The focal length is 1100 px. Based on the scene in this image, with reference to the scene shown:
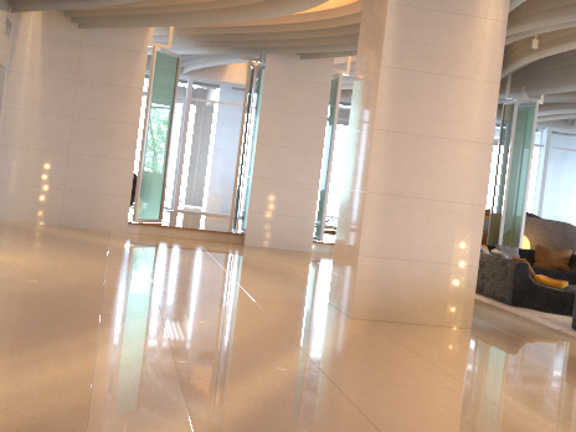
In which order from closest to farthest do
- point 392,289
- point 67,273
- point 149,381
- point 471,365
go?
1. point 149,381
2. point 471,365
3. point 392,289
4. point 67,273

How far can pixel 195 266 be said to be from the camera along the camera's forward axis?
14.9 m

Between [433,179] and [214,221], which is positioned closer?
[433,179]

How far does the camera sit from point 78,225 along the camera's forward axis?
66.1 ft

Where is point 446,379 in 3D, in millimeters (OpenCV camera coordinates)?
(1124, 1163, 7779)

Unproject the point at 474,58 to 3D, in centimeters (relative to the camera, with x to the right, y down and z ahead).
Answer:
(187, -158, 1089)

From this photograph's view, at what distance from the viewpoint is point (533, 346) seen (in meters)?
10.1

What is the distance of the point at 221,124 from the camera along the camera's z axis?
27812 millimetres

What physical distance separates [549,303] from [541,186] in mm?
16025

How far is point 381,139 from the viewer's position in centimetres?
1079

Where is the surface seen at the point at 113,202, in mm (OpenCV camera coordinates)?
(-3088, -237, 20217)

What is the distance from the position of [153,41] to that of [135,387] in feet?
53.5

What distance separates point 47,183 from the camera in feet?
65.7

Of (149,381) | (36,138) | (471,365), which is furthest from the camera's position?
(36,138)

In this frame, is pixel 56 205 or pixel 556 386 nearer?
pixel 556 386

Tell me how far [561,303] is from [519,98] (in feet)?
29.1

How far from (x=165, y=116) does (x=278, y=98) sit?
221cm

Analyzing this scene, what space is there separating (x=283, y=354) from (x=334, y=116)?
42.4 feet

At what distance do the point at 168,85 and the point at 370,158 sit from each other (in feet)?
35.1

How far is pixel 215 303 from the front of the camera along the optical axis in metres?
10.9

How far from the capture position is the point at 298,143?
20361mm

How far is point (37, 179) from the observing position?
20.0m

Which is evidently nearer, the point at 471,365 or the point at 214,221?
the point at 471,365
